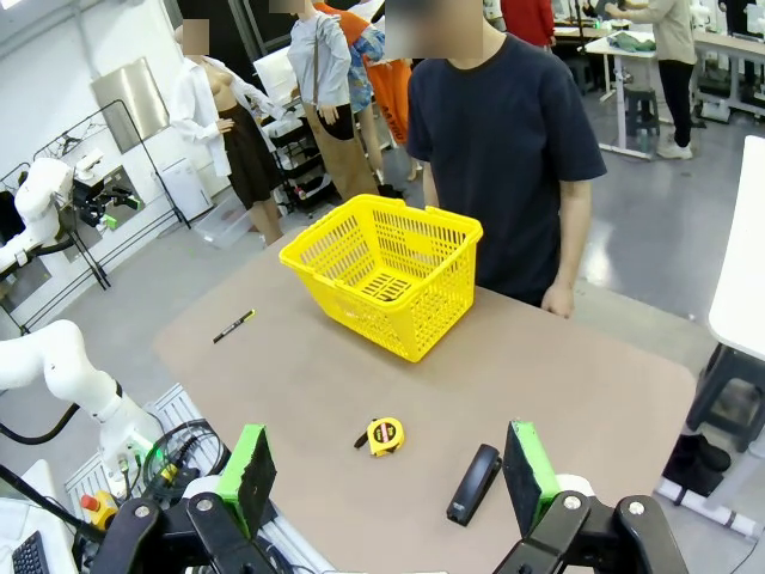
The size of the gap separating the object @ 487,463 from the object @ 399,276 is 22 cm.
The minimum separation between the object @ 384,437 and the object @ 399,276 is 11 cm.
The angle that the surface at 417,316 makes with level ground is 79 deg.
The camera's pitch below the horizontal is 37 deg.
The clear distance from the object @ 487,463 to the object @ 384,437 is 13 cm.
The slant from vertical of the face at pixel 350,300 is 9 deg.
